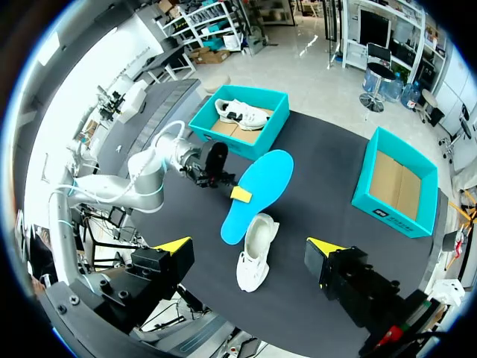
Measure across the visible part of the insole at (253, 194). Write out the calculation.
Physical span ≈ 8.0 cm
Edges: (239, 182), (267, 207)
Span in pixels = sqrt((267 - 239)^2 + (207 - 182)^2) = 38 px
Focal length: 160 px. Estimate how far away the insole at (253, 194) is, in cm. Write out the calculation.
Distance from the camera = focal length * physical span / span in pixels = 160 * 8.0 / 38 = 33.7 cm
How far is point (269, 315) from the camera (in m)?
0.437
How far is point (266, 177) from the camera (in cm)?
31.2
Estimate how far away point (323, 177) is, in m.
0.560
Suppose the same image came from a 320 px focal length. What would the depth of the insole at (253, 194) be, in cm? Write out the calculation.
Distance from the camera = focal length * physical span / span in pixels = 320 * 8.0 / 38 = 67.4 cm
